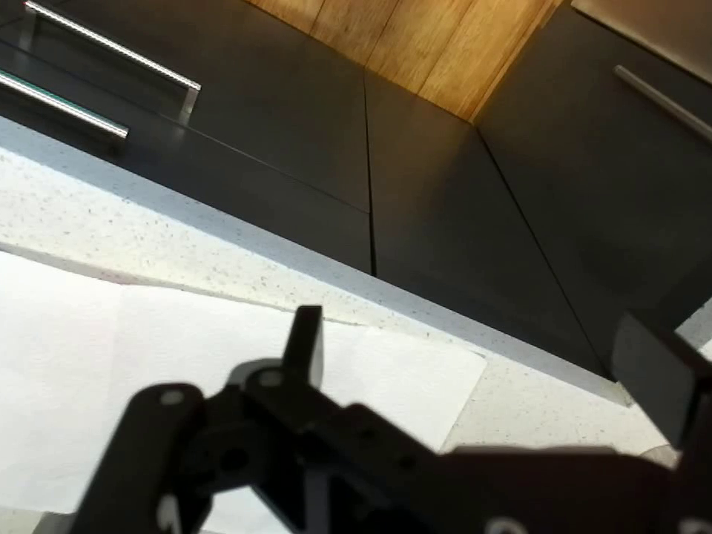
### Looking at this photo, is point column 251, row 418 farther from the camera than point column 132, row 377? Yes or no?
no

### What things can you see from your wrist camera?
I can see a speckled pale countertop, a white sheet, dark cabinets with metal handles, a wooden floor and parts of a black gripper.

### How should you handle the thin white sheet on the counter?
Pinch an edge gently and lift slowly.

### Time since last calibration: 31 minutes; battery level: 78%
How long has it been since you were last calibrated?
It has been 31 minutes since my last calibration.

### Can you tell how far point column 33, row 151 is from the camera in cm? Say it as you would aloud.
thirty-eight centimetres

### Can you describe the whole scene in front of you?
The view looks down over the edge of a kitchen counter, tilted at an angle. A white sheet lies on the pale speckled surface, with black gripper parts in front of it. Beyond the edge are dark cabinets with metal handles and a strip of warm-toned wooden floor.

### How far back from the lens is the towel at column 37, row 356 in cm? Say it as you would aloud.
forty-four centimetres

